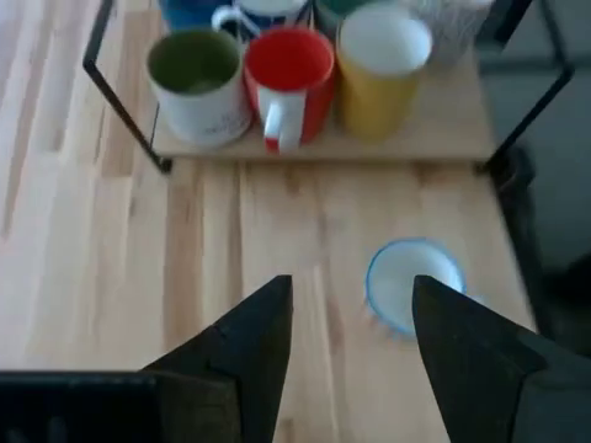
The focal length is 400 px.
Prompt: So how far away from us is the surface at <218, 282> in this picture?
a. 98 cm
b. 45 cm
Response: b.

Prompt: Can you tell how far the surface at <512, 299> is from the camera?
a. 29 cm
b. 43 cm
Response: b.

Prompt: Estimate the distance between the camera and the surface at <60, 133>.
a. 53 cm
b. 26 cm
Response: a.

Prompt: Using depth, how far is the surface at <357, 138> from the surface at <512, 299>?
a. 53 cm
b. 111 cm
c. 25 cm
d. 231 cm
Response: c.

